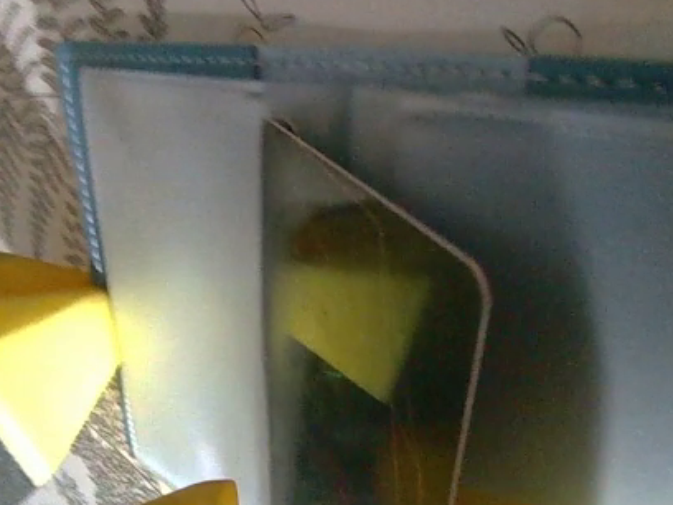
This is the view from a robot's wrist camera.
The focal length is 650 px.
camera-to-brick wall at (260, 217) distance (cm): not visible
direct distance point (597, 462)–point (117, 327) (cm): 10.8
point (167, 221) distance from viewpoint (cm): 12.6
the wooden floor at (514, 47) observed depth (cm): no wooden floor visible
